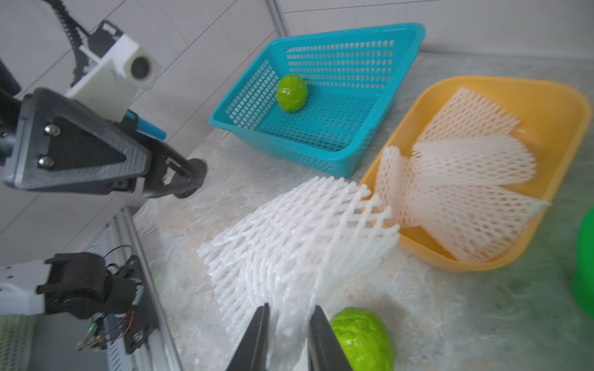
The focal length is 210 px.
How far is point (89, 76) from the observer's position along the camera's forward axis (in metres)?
0.185

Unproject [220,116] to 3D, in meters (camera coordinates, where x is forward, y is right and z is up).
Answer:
(0.477, -0.154, 0.172)

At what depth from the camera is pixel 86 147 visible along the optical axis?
6.16 inches

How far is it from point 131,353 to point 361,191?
1.645 feet

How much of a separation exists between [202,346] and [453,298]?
36.8 cm

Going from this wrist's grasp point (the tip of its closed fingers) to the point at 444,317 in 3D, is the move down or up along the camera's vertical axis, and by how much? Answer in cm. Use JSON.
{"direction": "down", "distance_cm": 8.0}

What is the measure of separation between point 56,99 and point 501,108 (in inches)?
18.83

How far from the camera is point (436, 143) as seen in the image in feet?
0.865

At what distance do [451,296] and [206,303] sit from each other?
372 millimetres

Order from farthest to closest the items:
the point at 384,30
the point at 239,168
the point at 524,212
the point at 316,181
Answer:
the point at 239,168, the point at 384,30, the point at 524,212, the point at 316,181

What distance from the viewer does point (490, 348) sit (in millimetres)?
214

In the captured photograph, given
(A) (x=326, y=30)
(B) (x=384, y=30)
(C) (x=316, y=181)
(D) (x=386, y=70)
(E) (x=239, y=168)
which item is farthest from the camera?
(A) (x=326, y=30)

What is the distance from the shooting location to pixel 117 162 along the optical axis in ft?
0.523

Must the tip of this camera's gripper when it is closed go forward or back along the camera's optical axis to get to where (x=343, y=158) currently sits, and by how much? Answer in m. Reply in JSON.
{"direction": "forward", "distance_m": 0.173}

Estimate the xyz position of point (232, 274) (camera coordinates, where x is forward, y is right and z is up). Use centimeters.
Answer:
(12.4, -3.3, -4.3)

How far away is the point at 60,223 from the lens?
58.2 cm

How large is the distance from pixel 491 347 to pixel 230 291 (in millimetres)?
279

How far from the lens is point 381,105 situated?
28.3cm

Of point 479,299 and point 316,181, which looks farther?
point 479,299

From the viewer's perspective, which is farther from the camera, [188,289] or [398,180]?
[188,289]

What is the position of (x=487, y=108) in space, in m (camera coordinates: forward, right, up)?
(0.290, 0.279, 0.115)

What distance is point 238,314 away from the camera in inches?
4.25

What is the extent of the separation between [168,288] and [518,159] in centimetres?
57.6

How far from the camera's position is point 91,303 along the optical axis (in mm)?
361

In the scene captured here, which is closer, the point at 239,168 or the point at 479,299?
the point at 479,299

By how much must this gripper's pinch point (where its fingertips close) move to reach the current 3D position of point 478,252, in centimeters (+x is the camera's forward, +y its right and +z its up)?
(11.2, 19.0, -0.1)

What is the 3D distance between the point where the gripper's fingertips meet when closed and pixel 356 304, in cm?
22.4
